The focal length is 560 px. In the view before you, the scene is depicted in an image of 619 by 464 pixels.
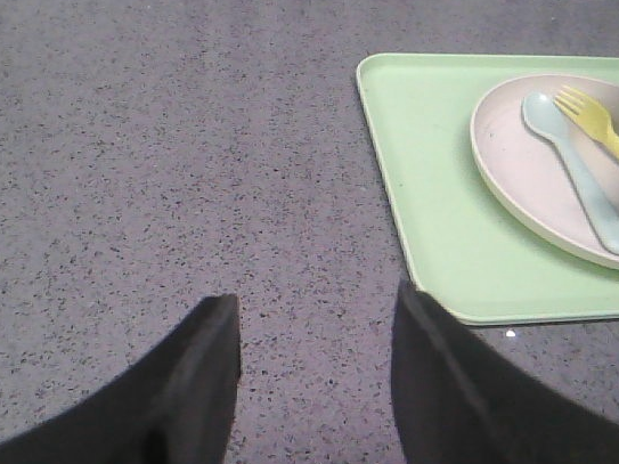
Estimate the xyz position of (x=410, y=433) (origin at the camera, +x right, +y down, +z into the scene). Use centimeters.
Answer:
(1.9, 3.7, 10.6)

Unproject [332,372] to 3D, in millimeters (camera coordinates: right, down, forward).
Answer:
(12, 75, 305)

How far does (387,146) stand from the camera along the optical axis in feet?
1.38

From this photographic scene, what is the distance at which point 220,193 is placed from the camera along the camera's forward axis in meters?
0.38

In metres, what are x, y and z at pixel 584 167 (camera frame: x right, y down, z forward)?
(0.203, -0.048, 0.411)

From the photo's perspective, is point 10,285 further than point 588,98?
No

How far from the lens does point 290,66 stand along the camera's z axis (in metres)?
0.48

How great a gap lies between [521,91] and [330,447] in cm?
32.2

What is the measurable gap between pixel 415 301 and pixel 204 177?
0.960 feet

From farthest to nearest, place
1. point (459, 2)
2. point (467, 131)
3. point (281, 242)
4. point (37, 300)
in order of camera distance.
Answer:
point (459, 2), point (467, 131), point (281, 242), point (37, 300)

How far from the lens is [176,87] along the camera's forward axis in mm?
444

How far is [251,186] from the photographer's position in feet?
1.26

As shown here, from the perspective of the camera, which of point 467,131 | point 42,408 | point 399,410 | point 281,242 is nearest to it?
point 399,410

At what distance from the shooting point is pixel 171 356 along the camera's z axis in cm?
9.0

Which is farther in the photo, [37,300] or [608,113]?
[608,113]

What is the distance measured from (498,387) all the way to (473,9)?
1.878ft

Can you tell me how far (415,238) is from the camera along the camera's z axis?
1.203 ft

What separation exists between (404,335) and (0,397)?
24.6 cm

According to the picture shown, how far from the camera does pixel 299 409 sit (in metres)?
0.29

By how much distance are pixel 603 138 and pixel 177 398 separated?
44.3 cm

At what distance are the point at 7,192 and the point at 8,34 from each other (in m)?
0.18

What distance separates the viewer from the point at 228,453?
0.899 feet

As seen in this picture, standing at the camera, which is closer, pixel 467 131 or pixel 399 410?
pixel 399 410
